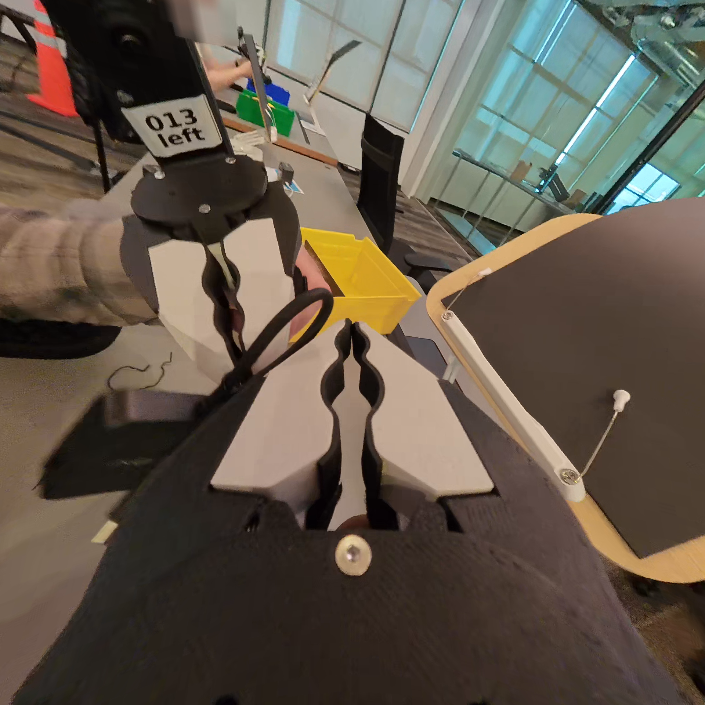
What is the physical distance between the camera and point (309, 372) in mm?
97

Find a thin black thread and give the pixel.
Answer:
(141, 370)

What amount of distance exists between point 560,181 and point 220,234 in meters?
4.82

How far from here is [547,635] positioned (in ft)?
0.14

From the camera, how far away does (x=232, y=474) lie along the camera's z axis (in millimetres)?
66

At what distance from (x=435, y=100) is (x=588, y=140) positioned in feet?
8.60

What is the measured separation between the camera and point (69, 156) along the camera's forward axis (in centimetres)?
208.1

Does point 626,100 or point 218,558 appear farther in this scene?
point 626,100

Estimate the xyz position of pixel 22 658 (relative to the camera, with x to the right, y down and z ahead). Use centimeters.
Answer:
(-21.0, 19.6, 18.9)

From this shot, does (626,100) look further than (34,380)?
Yes

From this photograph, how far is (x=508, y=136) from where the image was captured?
4.63 metres

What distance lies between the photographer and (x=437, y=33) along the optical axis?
12.842ft

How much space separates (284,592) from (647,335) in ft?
1.19

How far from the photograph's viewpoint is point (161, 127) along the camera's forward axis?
0.499 feet

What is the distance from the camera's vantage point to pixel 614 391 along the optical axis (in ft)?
0.84

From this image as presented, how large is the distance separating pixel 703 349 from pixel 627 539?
0.574 feet

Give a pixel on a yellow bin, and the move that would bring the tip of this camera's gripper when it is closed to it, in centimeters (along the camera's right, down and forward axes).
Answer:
[362, 282], offset (2.2, -14.0, 50.1)

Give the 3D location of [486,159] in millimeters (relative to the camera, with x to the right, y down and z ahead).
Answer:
(2170, -3120, 4783)

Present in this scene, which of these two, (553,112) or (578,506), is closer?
(578,506)
